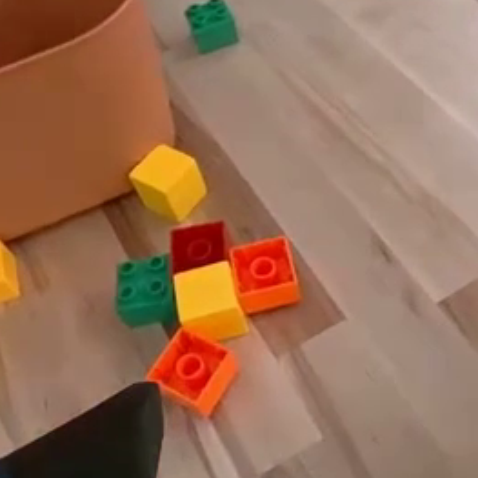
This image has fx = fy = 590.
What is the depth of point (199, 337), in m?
0.29
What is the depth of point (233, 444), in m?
0.29
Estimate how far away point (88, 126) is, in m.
0.31
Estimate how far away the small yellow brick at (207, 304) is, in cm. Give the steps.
Physical span ≈ 2.9 cm
Edge pixels: (179, 312), (235, 297)
Span in pixels = sqrt((235 - 179)^2 + (312 - 297)^2) = 58 px
Distance = focal length * physical span / span in pixels = 590 * 2.9 / 58 = 29.5 cm
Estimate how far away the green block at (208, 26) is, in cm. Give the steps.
Physical span ≈ 3.4 cm
Edge pixels: (191, 32), (234, 17)
Span in pixels = sqrt((234 - 191)^2 + (32 - 17)^2) = 46 px
Distance = focal length * physical span / span in pixels = 590 * 3.4 / 46 = 43.6 cm
